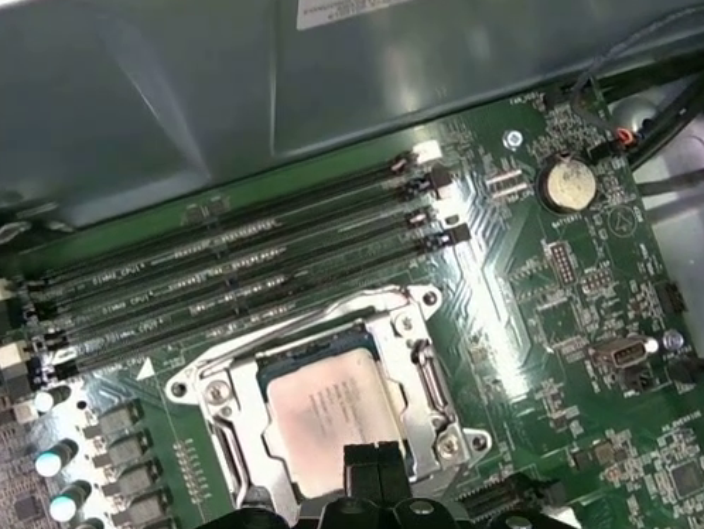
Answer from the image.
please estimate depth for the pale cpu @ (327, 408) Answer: 19.3 centimeters
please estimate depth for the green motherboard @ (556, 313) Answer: 21.6 centimeters
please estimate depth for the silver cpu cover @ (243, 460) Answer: 19.1 centimeters
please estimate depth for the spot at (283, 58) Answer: 11.3 centimeters
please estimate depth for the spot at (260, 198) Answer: 20.0 centimeters
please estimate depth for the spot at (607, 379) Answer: 21.7 centimeters
